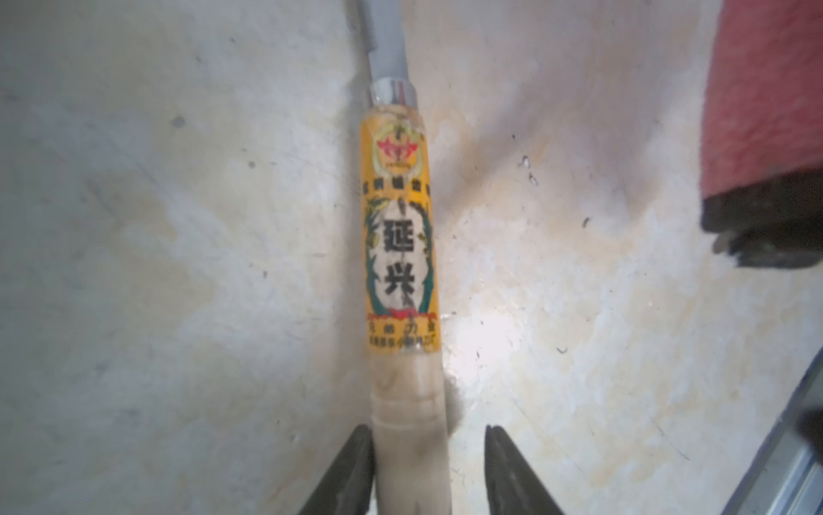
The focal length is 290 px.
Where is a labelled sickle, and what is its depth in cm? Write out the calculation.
Location: (401, 246)
Edges: (365, 260), (434, 255)
Span in the image = √((434 − 365)² + (260 − 255)²) = 69 px
True span ≈ 2.0 cm
Depth = focal length × true span / span in the image = 290 × 2.0 / 69 = 8.4 cm
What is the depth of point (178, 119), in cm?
7.8
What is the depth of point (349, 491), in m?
0.07
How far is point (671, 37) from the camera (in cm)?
13.0
